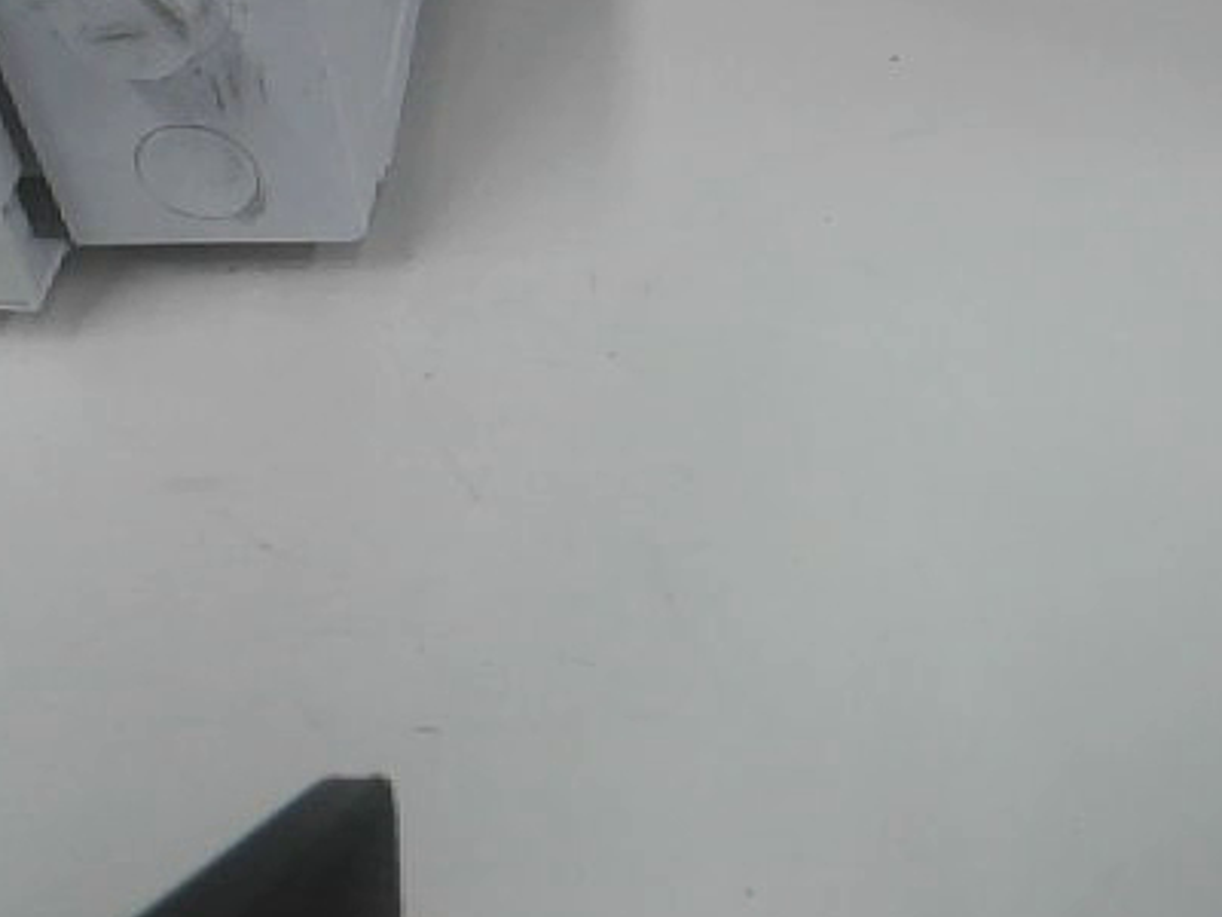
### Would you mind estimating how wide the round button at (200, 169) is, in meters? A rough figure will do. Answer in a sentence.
A grasp on the round button at (200, 169) requires a jaw opening of about 0.04 m.

